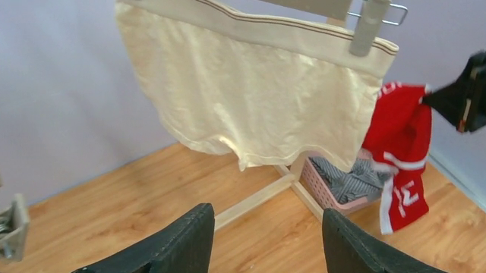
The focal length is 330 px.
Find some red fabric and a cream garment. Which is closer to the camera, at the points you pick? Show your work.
Red fabric: pixel (399, 134), depth ≈ 53.0 cm
Cream garment: pixel (260, 89), depth ≈ 39.9 cm
Depths: 39.9 < 53.0
Closer: cream garment
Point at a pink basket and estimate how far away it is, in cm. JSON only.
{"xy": [322, 195], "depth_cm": 67.7}
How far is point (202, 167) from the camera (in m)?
0.756
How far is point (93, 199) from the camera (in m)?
0.686
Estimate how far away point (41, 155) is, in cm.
59.7
